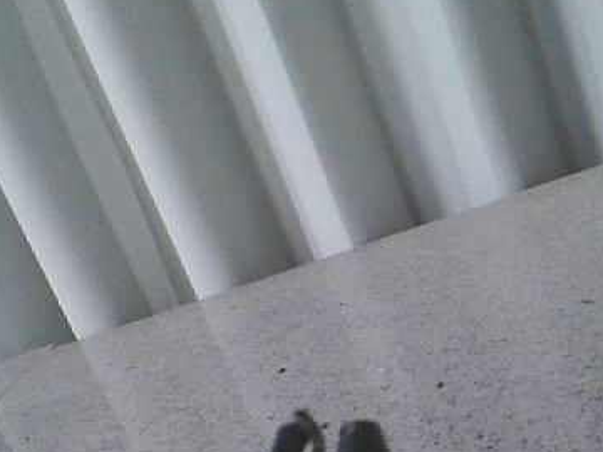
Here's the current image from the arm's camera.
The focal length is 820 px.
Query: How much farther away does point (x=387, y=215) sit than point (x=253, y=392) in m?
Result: about 0.226 meters
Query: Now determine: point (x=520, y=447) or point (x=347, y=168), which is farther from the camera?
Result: point (x=347, y=168)
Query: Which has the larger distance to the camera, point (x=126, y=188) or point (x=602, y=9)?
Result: point (x=126, y=188)
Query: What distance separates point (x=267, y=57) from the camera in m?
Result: about 0.656 meters
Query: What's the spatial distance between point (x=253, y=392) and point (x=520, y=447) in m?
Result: about 0.193 meters
